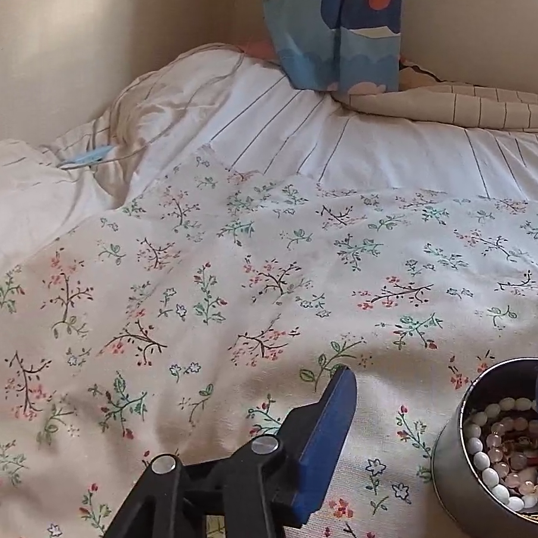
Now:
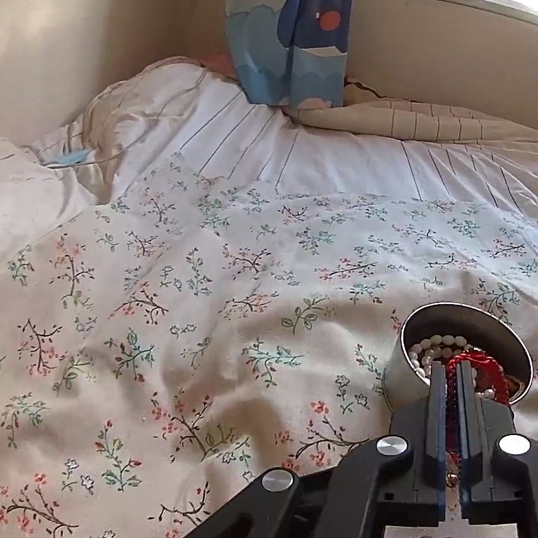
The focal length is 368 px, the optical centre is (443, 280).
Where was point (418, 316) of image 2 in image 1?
[486, 378]
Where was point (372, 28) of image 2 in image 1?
[427, 8]
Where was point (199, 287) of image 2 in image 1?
[210, 312]
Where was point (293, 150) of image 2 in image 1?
[342, 139]
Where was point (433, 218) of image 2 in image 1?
[503, 221]
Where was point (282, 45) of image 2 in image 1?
[328, 27]
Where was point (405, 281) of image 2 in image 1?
[469, 313]
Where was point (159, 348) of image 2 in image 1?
[154, 395]
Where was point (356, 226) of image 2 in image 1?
[410, 232]
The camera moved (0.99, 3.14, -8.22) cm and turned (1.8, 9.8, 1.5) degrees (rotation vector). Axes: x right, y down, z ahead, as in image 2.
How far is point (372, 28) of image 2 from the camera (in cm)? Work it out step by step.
Same point in image 1: (427, 8)
Lens distortion: too large to triangulate
Depth by eye ≈ 85.9 cm
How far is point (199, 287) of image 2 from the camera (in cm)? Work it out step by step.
Same point in image 1: (210, 312)
Lens distortion: too large to triangulate
Depth by eye ≈ 29.5 cm
